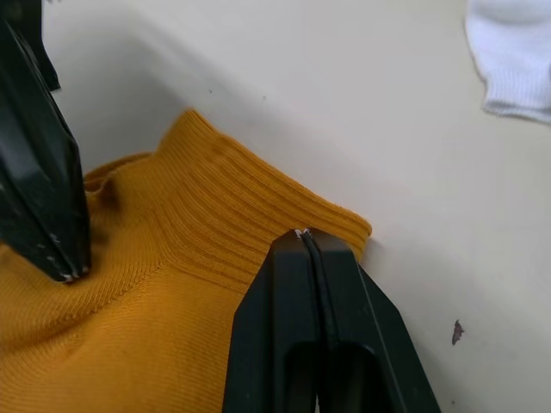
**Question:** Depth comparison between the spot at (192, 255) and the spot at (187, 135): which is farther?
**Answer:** The spot at (187, 135).

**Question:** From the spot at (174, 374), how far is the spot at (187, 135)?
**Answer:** Approx. 8.2 centimeters.

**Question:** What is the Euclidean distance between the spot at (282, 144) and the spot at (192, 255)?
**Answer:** Approx. 6.2 centimeters.

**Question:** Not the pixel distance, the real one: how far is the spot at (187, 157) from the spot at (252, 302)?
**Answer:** Approx. 7.4 centimeters.

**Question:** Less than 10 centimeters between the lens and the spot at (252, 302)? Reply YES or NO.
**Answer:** YES.

